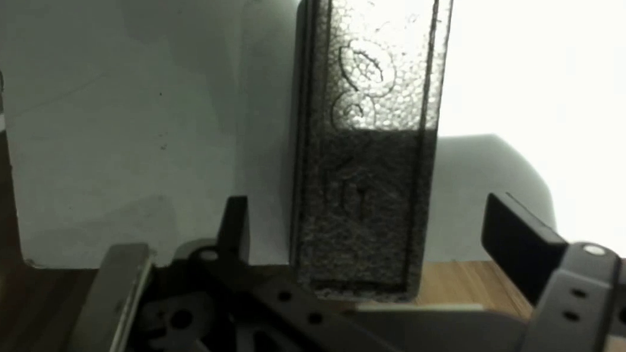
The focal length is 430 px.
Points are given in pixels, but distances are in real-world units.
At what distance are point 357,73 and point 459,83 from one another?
56 mm

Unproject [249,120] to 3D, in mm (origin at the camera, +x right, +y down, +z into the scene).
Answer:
(-27, -24, 183)

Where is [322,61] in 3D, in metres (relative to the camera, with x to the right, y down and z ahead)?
(0.003, -0.040, 0.150)

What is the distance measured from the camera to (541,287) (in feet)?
0.432

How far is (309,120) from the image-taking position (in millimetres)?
155

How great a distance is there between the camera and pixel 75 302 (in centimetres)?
41.8

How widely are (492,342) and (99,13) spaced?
0.177 meters

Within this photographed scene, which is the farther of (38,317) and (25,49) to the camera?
(38,317)

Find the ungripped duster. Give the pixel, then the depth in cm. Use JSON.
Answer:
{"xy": [371, 141], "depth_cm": 15.8}

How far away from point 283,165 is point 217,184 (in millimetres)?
30

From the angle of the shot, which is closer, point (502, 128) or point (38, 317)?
point (502, 128)

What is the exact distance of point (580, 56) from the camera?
183 mm

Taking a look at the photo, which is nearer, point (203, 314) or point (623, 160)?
point (203, 314)

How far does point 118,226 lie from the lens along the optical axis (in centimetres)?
19.3

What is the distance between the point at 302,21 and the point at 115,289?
0.117 metres

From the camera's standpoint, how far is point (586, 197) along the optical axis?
198 mm

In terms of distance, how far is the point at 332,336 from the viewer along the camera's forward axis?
0.260 feet

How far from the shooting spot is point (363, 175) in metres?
0.161
